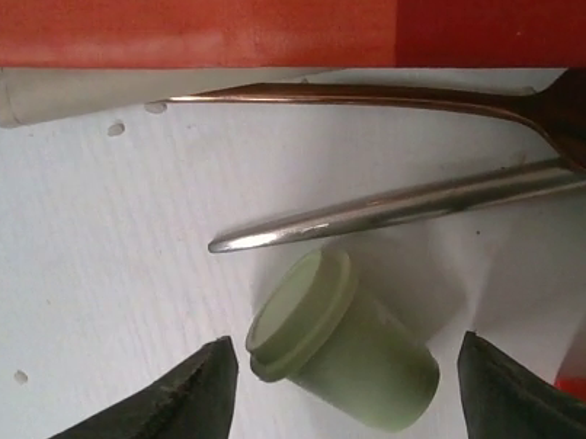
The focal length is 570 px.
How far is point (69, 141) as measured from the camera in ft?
0.52

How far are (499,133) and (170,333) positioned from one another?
0.346 ft

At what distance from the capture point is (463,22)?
0.11 metres

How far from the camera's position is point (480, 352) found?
4.85 inches

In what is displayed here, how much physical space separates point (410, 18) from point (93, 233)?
0.341 feet

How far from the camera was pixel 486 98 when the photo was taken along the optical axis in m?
0.13

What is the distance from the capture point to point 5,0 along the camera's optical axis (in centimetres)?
12.4

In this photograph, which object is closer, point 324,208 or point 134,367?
point 324,208

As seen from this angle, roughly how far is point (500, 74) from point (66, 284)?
0.13 metres

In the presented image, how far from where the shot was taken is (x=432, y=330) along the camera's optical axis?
151mm

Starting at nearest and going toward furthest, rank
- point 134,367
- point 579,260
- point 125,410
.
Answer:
1. point 125,410
2. point 579,260
3. point 134,367

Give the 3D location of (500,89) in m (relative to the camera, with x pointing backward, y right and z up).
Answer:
(-0.130, 0.047, 0.029)

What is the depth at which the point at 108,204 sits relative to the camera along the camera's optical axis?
0.524 feet

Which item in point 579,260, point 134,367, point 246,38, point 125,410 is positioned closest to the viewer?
point 125,410

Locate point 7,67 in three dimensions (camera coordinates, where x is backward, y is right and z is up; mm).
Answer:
(-132, -64, 34)

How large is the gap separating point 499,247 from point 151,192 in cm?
9.3

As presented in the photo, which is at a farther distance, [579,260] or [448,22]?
[579,260]

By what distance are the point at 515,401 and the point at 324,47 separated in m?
0.07

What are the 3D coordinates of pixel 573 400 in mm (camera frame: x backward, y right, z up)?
(-90, 47, -30)

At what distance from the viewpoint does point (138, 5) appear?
118 mm

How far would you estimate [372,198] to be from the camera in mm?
145

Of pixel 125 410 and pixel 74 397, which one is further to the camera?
pixel 74 397

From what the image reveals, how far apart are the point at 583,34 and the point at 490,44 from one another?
0.02 meters
